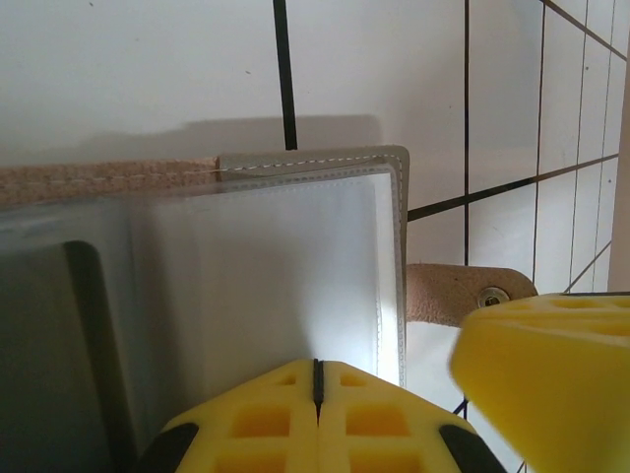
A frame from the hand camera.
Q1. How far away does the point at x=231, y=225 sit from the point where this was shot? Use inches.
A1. It's about 2.8 inches away.

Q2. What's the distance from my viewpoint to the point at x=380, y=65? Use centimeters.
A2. Approximately 11.9 centimeters.

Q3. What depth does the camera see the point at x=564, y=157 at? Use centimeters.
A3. I'd estimate 27.7 centimeters.

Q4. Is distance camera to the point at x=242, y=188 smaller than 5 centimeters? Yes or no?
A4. No

